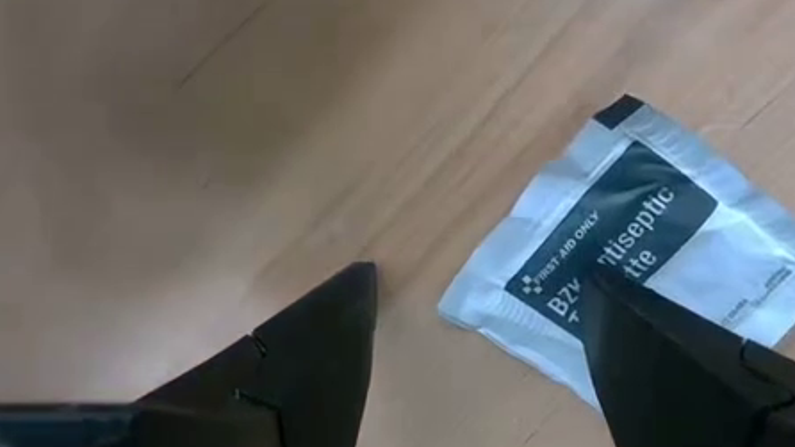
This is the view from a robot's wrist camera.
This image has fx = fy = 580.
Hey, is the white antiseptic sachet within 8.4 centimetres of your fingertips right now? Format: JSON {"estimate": true}
